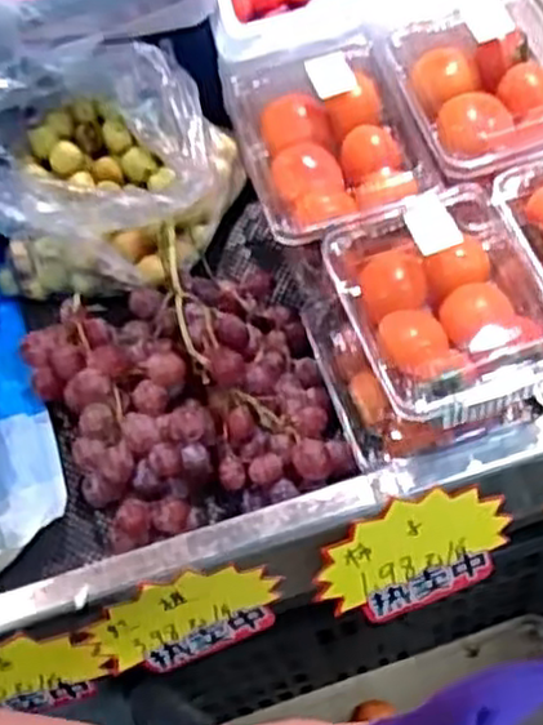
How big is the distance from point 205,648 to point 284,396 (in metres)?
0.211

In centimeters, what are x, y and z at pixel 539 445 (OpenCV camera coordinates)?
(19.7, 6.1, 65.1)

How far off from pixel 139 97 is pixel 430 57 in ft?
0.795

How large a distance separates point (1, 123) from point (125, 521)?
377mm

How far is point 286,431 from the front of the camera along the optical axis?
0.696m

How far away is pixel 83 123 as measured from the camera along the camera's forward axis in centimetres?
87.6

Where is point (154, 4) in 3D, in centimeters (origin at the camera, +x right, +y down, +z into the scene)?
(-8.9, -27.9, 80.5)

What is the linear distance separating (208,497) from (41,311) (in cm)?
25.7

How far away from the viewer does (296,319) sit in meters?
0.783

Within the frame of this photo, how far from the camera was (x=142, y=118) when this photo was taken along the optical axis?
0.769m

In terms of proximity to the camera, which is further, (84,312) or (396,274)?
(84,312)

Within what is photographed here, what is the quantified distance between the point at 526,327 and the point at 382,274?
12.1cm

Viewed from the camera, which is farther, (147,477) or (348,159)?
(348,159)

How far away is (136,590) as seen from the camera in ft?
2.109

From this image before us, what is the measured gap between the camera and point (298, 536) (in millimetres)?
642

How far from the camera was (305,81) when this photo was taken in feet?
2.616

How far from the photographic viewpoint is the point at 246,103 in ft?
2.663

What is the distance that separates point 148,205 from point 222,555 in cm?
28.1

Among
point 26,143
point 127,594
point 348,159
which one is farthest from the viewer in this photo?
point 26,143

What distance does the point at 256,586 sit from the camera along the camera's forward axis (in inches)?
26.63

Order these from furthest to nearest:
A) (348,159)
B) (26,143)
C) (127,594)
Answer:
1. (26,143)
2. (348,159)
3. (127,594)

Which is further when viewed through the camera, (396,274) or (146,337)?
(146,337)

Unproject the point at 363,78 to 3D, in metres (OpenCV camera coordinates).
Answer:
(0.078, -0.226, 0.786)
